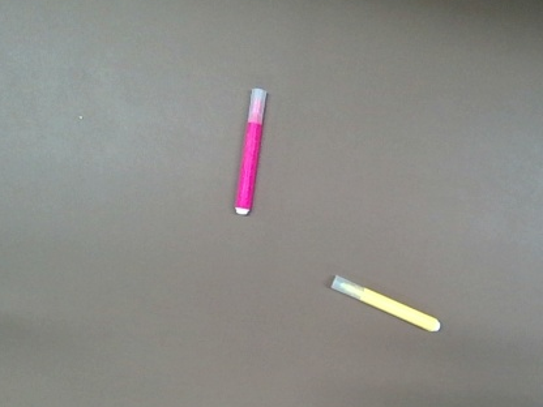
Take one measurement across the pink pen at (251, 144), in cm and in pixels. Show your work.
Real size ~ 13.5 cm
Opposite edges: (242, 214), (259, 89)
Size in pixels = sqrt((259 - 242)**2 + (214 - 89)**2) = 126 px
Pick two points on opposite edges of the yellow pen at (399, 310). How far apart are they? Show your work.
Real size ~ 13.5 cm
Opposite edges: (332, 281), (440, 328)
Size in pixels = sqrt((440 - 332)**2 + (328 - 281)**2) = 118 px
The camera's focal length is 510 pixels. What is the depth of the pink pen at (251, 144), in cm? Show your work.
Depth = focal length * real size / size in pixels = 510 * 13.5 / 126 = 54.6 cm
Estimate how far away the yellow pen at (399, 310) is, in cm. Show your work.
Depth = focal length * real size / size in pixels = 510 * 13.5 / 118 = 58.3 cm
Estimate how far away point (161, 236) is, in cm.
56.1
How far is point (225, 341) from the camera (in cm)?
58.0
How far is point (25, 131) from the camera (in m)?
0.541
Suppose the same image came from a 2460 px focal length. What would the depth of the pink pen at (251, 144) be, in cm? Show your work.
Depth = focal length * real size / size in pixels = 2460 * 13.5 / 126 = 263.6 cm
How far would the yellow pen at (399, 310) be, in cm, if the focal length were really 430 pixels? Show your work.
Depth = focal length * real size / size in pixels = 430 * 13.5 / 118 = 49.2 cm
